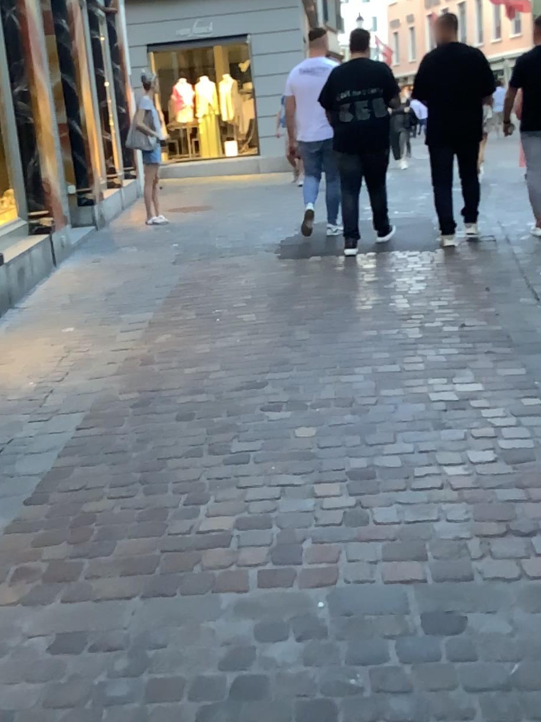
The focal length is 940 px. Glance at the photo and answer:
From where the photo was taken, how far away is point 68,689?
2.16 meters

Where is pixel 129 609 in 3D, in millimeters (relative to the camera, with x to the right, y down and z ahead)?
(-369, 652, 2480)

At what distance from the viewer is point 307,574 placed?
8.46ft

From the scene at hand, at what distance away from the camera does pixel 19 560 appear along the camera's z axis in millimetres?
2822

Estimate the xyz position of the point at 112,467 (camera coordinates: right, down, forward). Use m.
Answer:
(-0.59, 0.40, 3.50)

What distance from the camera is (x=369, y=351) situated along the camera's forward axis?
15.2 ft

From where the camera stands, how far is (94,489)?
10.8ft

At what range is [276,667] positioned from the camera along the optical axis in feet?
7.11

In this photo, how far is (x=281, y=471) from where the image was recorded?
10.8 feet

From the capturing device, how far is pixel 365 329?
5005 millimetres

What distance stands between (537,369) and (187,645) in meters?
2.39

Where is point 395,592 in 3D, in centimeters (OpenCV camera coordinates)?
(32, 59, 245)

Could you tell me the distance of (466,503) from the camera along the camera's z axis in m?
2.92
